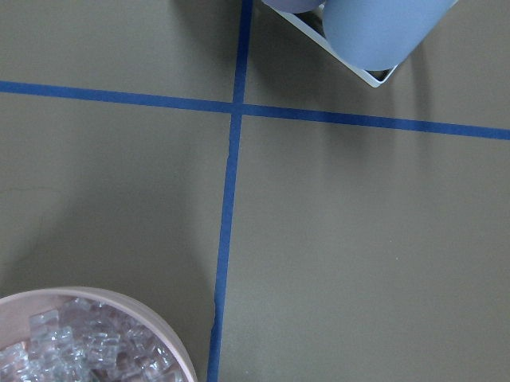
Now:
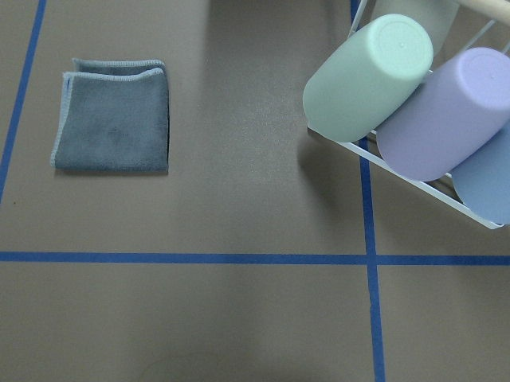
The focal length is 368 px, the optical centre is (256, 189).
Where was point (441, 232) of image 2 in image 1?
[319, 86]
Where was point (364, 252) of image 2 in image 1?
[230, 100]
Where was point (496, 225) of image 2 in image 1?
[376, 80]
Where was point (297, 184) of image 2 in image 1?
[165, 15]
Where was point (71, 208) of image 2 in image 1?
out of view
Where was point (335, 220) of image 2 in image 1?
[204, 61]
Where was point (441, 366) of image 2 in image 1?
[290, 219]
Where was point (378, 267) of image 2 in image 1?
[243, 116]
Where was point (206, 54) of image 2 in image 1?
out of view
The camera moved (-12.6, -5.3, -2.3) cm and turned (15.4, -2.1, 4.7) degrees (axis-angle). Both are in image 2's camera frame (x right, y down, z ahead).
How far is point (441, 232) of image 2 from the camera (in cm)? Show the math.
Same point in image 1: (319, 86)
Lens distortion: small
Without the rotation = (319, 86) rotated by (-15.4, 2.1, -4.7) degrees = (326, 182)
Disparity in x = 326 − 441 = -115 px
Pixels from centre = 326 − 256 = 70 px
Depth = (focal length × move right − pixels from centre × move ahead) ÷ disparity = (368 × (-12.6) − 70 × (-2.3)) ÷ (-115) = (-4636.8 − (-161)) ÷ (-115) = -4475.8 ÷ (-115) = 38.9 cm
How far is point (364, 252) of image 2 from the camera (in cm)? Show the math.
Same point in image 1: (230, 100)
Lens distortion: small
Without the rotation = (230, 100) rotated by (-15.4, 2.1, -4.7) degrees = (241, 202)
Disparity in x = 241 − 364 = -123 px
Pixels from centre = 241 − 256 = -15 px
Depth = (focal length × move right − pixels from centre × move ahead) ÷ disparity = (368 × (-12.6) − (-15) × (-2.3)) ÷ (-123) = (-4636.8 − 34.5) ÷ (-123) = -4671.3 ÷ (-123) = 38.0 cm
